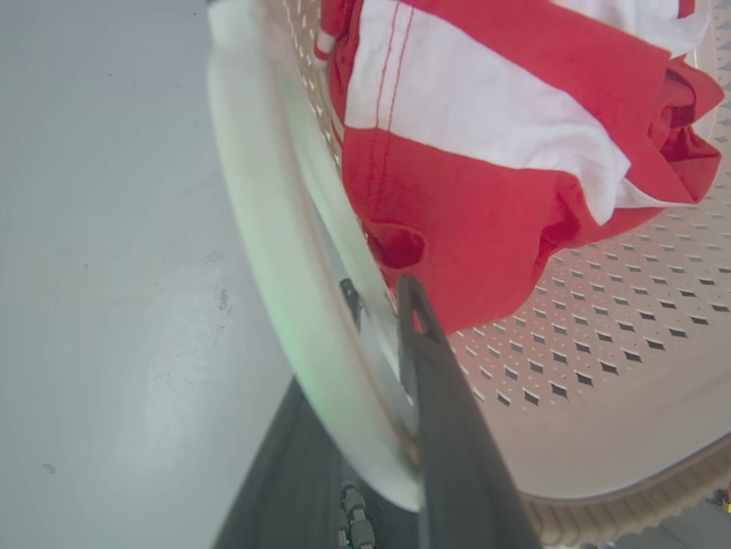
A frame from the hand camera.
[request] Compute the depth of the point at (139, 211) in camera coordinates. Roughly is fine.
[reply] Estimated at 33 cm.
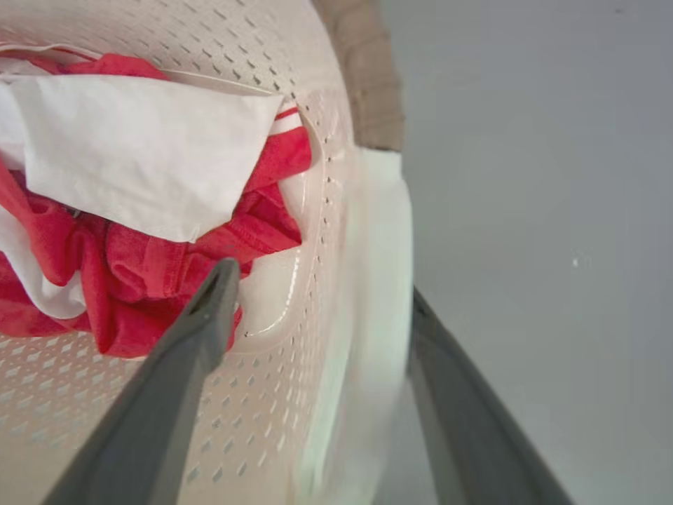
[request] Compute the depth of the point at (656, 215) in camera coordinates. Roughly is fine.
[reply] Estimated at 23 cm.
